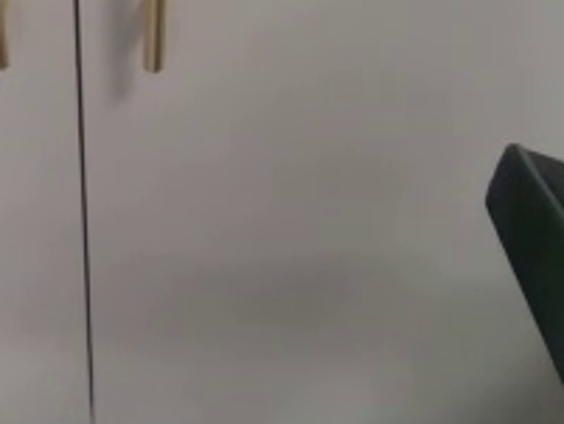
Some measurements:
[INFO] the surface at (495, 60) distance from the surface at (267, 414): 39cm
[INFO] measured distance the surface at (531, 74) to the surface at (354, 296): 21cm
[INFO] 3D dist the surface at (481, 296) to the surface at (458, 307): 2cm
[INFO] the surface at (276, 71) distance from lens: 50cm
[INFO] sensor-to-surface at (267, 414) distance: 79cm
[INFO] sensor-to-surface at (495, 60) distance: 52cm
